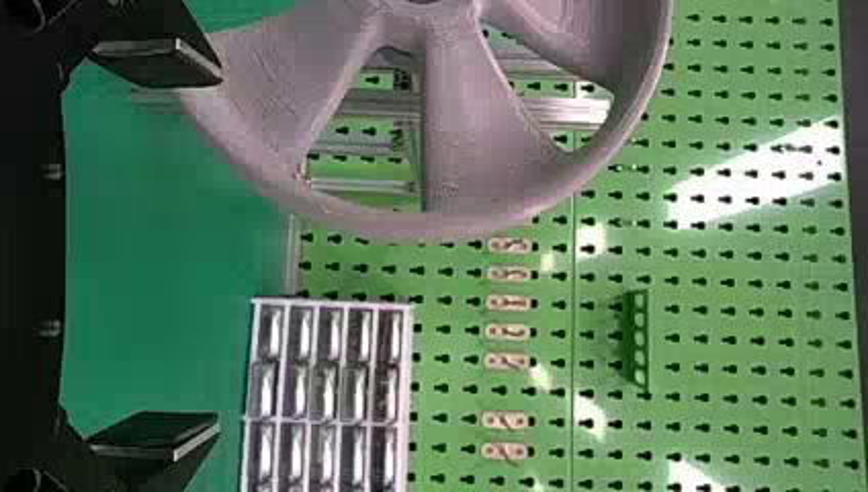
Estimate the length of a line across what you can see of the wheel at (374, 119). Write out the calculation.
True span ≈ 22.5 cm
Edge pixels: (195, 119), (639, 119)
Apparent span = 639 - 195 = 444 px
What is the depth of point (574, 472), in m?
0.723
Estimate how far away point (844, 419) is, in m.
0.733
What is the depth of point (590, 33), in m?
0.264
